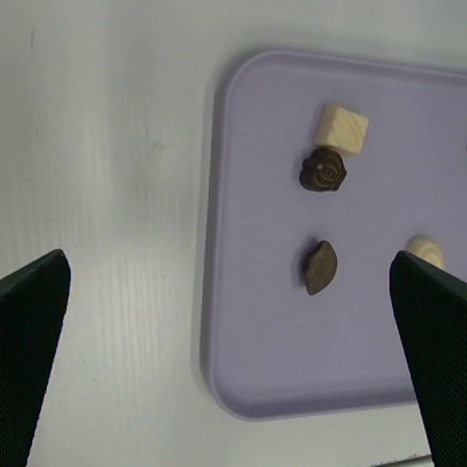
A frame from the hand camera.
Query: What gripper opening do I need for the cream square?
Result: 3 cm
Query: Let me know the depth of the cream square.
Result: 31 cm
Query: how far apart the cream square near 341,127 and the chocolate near 324,173
Result: 3 cm
Query: would the chocolate near 324,173 be more than 5.4 cm across
True or false?
Result: False
